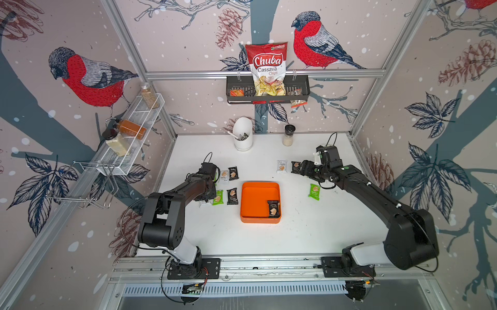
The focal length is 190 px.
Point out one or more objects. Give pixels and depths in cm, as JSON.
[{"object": "white drycake cookie packet", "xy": [282, 164], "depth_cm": 105.5}, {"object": "white utensil holder", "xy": [242, 127], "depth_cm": 108.6}, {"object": "grain filled glass jar", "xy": [152, 102], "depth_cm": 86.3}, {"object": "glass spice jar black lid", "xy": [288, 139], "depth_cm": 113.4}, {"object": "orange sauce bottle", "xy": [127, 127], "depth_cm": 73.7}, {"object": "red Chuba chips bag", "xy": [268, 61], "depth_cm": 81.9}]
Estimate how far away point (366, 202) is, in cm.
61.1
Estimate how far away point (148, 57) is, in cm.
89.9
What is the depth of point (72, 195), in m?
0.557
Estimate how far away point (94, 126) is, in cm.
68.7
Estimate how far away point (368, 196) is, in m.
0.523
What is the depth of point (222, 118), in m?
1.193
